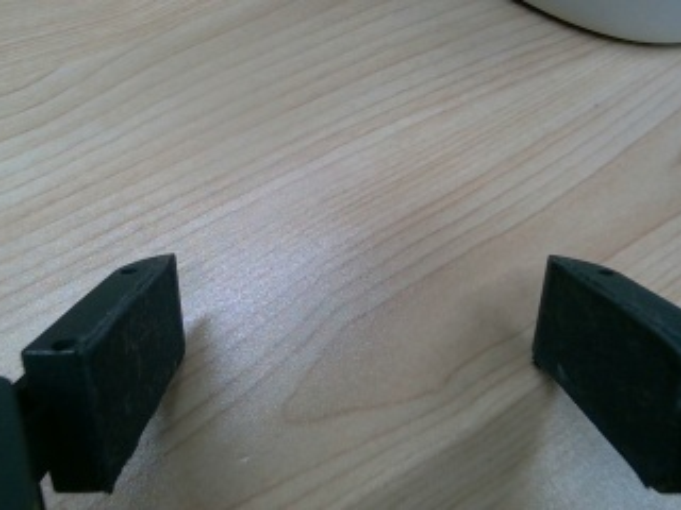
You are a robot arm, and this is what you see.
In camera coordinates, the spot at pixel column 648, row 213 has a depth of 4.9 inches.
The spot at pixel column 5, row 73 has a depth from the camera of 5.4 inches.
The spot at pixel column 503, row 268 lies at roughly 4.5 inches from the camera.
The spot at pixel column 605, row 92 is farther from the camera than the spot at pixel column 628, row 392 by 3.0 inches.
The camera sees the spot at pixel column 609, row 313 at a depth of 2.9 inches.
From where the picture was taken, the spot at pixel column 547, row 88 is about 5.8 inches away.
